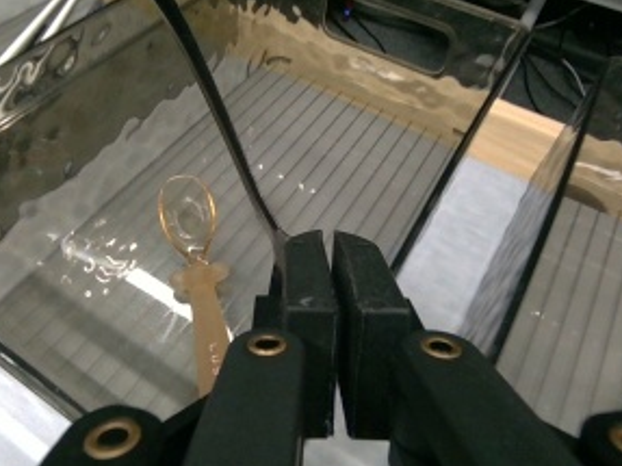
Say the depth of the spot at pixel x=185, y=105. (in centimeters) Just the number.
27.0
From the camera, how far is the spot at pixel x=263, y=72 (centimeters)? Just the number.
32.2
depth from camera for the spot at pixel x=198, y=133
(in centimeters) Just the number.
28.2
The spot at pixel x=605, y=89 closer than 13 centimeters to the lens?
Nope.
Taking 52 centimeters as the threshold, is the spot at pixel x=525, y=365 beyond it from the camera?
Nope.
